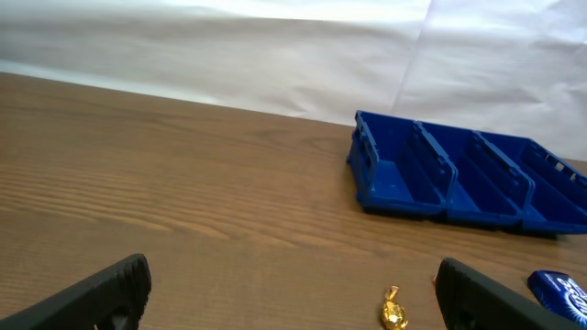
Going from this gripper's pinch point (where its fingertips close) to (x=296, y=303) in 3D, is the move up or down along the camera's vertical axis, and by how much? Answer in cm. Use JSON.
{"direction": "down", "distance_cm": 8.9}

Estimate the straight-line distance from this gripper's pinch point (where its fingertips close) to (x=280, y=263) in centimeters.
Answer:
21.6

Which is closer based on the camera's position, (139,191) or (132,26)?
(139,191)

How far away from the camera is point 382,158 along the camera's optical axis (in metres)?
0.496

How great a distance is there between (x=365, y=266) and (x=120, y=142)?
385mm

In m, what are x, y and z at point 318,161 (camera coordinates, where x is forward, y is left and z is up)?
(0.483, -0.051, 0.007)

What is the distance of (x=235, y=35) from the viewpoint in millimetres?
539

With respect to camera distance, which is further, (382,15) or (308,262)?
(382,15)

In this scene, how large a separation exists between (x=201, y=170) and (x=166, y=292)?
0.190 m

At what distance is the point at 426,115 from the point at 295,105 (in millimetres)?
263

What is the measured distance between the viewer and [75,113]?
500 mm

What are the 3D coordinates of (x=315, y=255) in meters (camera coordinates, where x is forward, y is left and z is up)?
(0.318, -0.030, -0.096)

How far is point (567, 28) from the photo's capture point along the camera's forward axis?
1.663 ft

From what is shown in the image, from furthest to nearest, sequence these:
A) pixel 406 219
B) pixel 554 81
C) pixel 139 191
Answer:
1. pixel 554 81
2. pixel 406 219
3. pixel 139 191

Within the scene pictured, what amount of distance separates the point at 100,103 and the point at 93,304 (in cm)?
57.3

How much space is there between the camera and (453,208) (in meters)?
0.363

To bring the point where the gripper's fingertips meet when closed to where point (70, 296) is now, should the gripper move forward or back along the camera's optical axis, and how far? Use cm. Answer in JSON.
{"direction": "back", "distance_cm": 2.6}

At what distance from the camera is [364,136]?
405 mm

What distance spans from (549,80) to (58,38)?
930 millimetres

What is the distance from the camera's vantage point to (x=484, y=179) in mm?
431

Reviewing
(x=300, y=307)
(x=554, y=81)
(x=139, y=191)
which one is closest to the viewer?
(x=300, y=307)

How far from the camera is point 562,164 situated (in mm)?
413

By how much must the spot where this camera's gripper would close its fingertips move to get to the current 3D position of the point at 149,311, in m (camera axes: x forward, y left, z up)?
(0.146, 0.113, -0.084)

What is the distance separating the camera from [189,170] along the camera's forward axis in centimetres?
41.4

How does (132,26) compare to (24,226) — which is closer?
(24,226)

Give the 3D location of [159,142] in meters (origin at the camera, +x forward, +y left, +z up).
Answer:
(0.461, 0.199, 0.036)

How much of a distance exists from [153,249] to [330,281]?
17.8 cm
